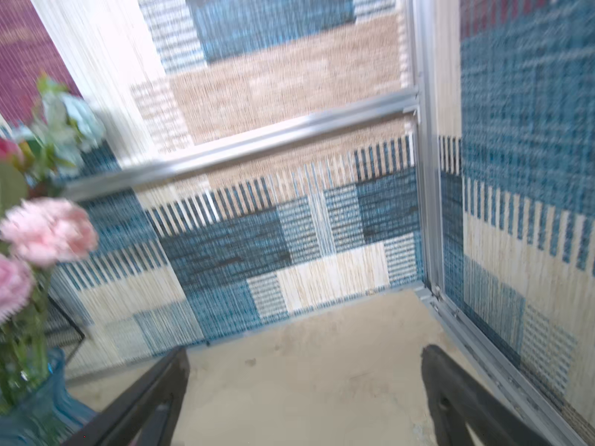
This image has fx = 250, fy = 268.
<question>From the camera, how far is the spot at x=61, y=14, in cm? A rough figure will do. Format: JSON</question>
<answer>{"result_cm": 38}</answer>
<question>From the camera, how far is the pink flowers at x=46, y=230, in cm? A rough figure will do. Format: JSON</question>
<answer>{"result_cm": 26}</answer>
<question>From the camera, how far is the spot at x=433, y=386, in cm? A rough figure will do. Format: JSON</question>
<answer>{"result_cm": 9}</answer>
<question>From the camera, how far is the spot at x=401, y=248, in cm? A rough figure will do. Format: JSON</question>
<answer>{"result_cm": 58}</answer>
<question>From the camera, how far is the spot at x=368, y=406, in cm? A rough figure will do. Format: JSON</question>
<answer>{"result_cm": 39}</answer>
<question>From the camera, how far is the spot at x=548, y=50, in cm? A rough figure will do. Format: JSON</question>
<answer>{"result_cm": 24}</answer>
